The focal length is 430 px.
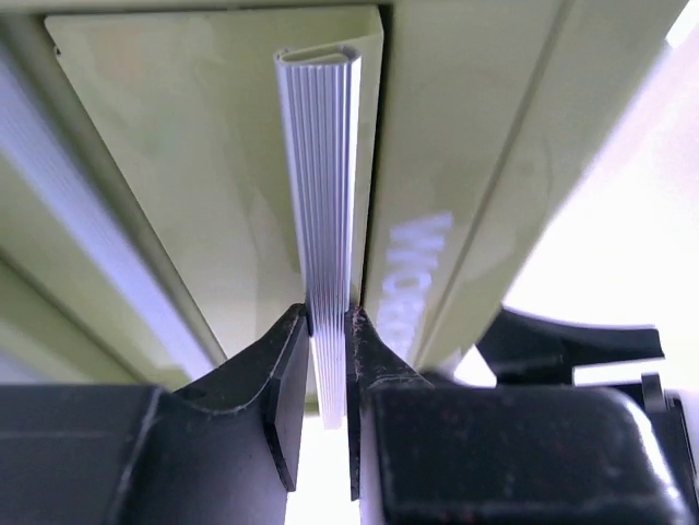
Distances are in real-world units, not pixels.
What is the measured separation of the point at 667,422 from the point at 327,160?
23.8 centimetres

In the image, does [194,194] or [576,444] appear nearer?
[576,444]

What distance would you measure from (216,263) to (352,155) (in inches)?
2.63

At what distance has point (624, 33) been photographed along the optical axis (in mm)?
81

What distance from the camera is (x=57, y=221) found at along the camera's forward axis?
12.2 cm

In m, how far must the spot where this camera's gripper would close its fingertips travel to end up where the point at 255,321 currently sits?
0.037

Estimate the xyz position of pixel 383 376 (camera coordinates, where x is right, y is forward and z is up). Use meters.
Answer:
(0.008, 0.084, -0.022)

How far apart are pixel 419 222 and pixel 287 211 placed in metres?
0.038

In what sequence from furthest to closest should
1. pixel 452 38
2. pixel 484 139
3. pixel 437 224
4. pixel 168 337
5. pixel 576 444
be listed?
pixel 168 337 → pixel 437 224 → pixel 484 139 → pixel 452 38 → pixel 576 444

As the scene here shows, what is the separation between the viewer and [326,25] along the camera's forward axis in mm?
78

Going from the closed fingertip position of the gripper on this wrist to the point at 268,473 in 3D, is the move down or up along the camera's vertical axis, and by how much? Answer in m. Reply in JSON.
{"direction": "down", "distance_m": 0.019}

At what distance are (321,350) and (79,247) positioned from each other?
0.290 ft

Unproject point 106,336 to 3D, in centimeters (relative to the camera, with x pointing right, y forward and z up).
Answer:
(-10.0, 18.2, -3.0)

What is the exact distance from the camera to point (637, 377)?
253 millimetres

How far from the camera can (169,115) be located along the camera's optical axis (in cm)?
9.3

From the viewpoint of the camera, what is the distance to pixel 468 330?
19.3cm

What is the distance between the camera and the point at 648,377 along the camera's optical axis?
9.82 inches

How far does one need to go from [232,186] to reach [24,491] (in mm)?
90

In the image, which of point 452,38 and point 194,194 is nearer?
point 452,38

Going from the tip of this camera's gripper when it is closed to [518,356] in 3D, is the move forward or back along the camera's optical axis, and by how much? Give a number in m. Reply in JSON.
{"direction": "forward", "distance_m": 0.130}

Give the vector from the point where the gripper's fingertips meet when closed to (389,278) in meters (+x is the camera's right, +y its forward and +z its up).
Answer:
(0.022, 0.002, 0.013)

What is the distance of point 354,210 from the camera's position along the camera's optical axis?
0.397 feet

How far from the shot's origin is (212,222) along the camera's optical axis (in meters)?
0.123

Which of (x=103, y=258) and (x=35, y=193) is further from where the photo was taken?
(x=103, y=258)

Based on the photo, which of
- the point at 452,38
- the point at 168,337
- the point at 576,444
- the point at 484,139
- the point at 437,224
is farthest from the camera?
the point at 168,337

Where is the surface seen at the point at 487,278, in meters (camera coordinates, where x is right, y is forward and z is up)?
(0.053, 0.155, -0.004)

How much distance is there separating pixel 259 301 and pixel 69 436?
12.9 cm
